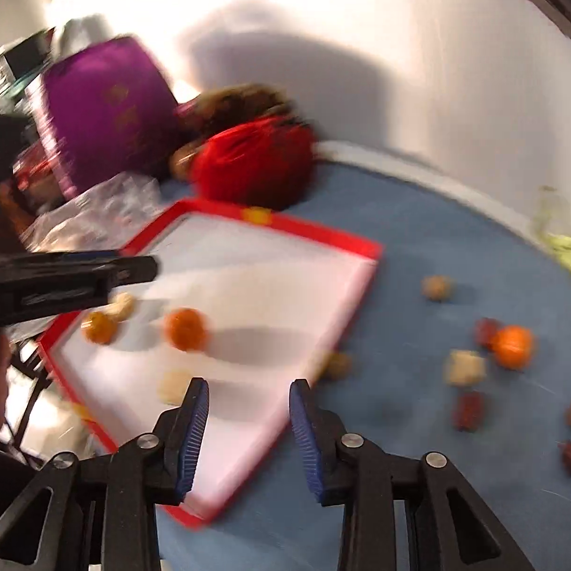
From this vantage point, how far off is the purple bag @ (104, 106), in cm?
The camera is 34.0 cm from the purple bag @ (104, 106).
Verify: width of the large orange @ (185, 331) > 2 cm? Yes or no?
Yes.
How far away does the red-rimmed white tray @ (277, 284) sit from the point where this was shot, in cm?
Roughly 27.1 cm.
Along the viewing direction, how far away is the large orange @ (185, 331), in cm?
The camera is 23.0 cm from the large orange @ (185, 331).
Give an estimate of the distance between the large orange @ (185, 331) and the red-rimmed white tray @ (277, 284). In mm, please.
Just about 97 mm.
